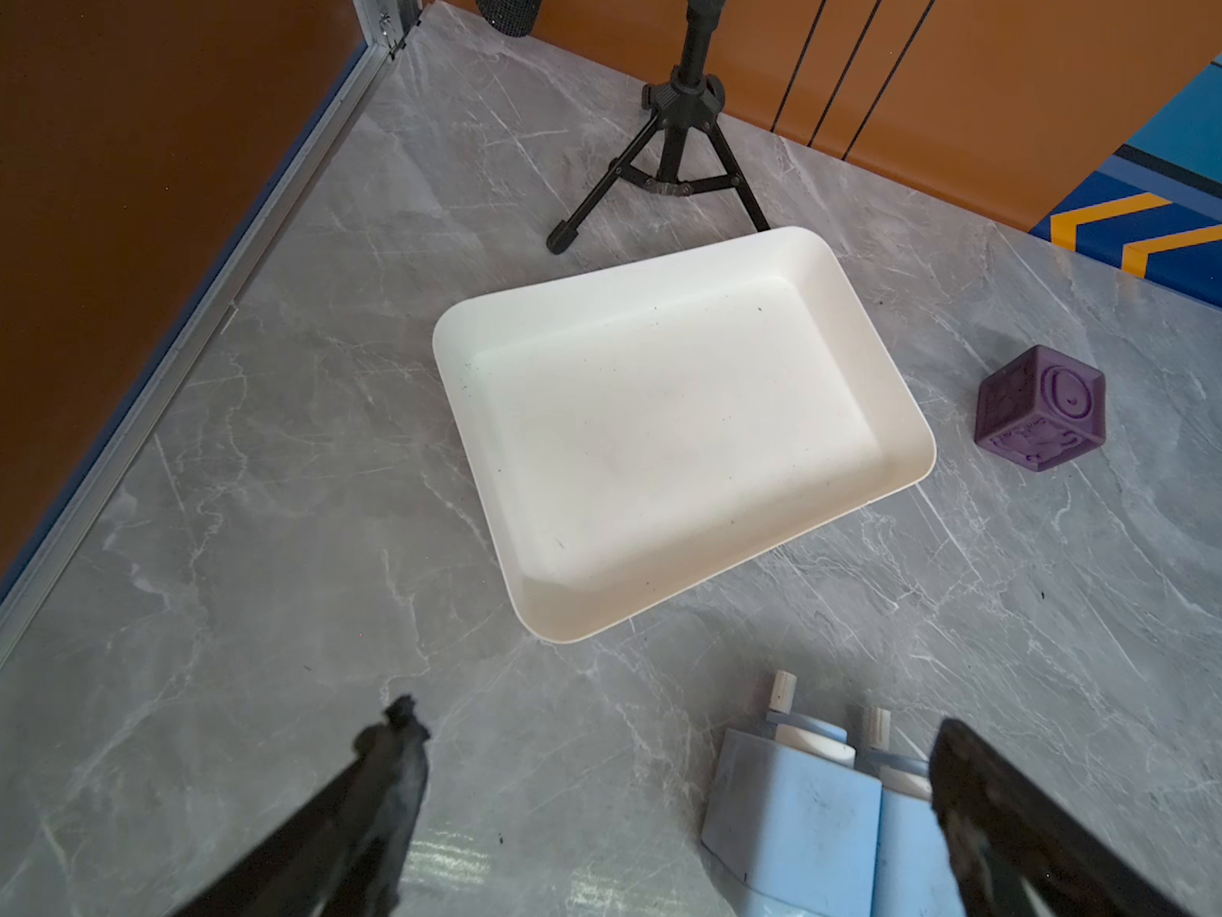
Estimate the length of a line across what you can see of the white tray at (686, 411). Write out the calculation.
Real size ≈ 19.1 cm
Edges: (641, 262), (736, 564)
Apparent size = √((736 − 641)² + (564 − 262)²) = 317 px
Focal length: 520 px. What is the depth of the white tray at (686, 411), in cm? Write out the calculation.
Distance from the camera = focal length × real size ÷ apparent size = 520 × 19.1 ÷ 317 = 31.3 cm
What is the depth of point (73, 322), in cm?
28.5
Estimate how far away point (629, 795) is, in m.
0.27
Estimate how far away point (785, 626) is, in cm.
31.5
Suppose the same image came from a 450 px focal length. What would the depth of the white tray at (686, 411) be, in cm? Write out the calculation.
Distance from the camera = focal length × real size ÷ apparent size = 450 × 19.1 ÷ 317 = 27.1 cm
